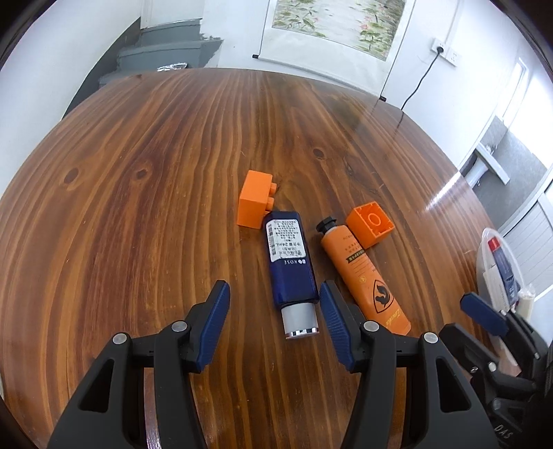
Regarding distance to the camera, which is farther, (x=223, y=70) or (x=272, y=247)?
(x=223, y=70)

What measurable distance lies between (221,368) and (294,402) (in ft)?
0.164

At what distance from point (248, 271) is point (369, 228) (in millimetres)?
106

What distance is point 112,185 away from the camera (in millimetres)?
164

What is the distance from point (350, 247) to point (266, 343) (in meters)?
0.086

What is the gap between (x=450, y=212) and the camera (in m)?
0.250

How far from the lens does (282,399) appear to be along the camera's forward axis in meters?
0.099

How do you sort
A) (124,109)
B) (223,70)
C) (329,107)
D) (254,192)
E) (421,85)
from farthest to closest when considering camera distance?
(421,85)
(223,70)
(329,107)
(124,109)
(254,192)

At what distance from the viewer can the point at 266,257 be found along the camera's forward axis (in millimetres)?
154

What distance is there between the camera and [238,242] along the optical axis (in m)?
0.157

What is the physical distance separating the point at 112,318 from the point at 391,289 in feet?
0.704

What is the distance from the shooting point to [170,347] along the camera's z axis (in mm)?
61

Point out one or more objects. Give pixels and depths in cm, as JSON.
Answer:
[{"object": "wooden table", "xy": [138, 207], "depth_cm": 15.7}, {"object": "orange tube", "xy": [363, 273], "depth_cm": 13.7}, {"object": "orange brick", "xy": [255, 198], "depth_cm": 14.4}, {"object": "silver cap", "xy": [300, 320], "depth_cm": 11.2}]

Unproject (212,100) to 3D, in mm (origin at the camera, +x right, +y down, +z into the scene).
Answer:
(-102, -219, 298)

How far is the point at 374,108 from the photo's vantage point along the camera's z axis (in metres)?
0.458

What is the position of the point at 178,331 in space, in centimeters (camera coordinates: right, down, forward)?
(-3.7, 3.9, 7.0)

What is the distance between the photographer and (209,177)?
0.624 feet

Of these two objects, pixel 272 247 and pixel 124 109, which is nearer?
pixel 272 247
